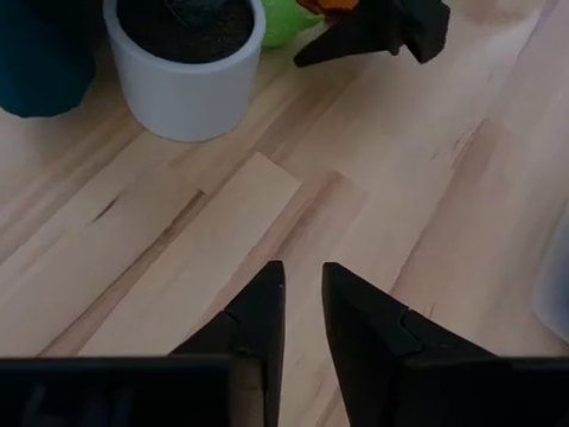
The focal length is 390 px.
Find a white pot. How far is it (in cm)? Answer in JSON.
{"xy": [186, 96], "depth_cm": 22.8}
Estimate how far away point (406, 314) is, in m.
0.072
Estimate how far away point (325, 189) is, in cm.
28.2
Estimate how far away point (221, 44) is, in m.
0.222
